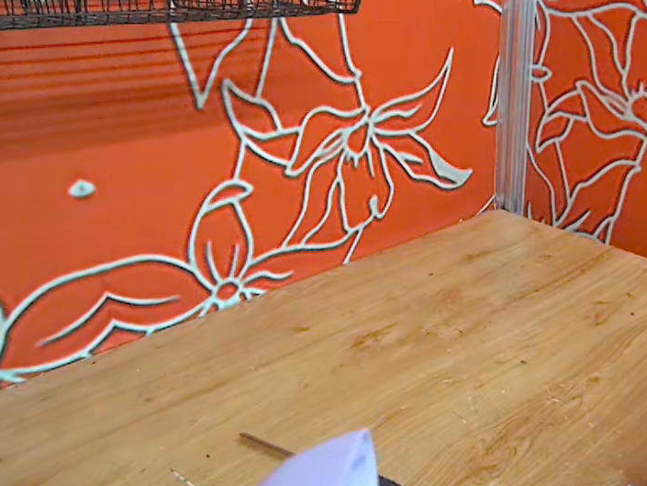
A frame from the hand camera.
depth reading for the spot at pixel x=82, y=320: 63 cm
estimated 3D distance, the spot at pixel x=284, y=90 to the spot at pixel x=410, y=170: 21 cm
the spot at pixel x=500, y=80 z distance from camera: 88 cm
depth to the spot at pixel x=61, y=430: 51 cm
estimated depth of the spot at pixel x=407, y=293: 67 cm
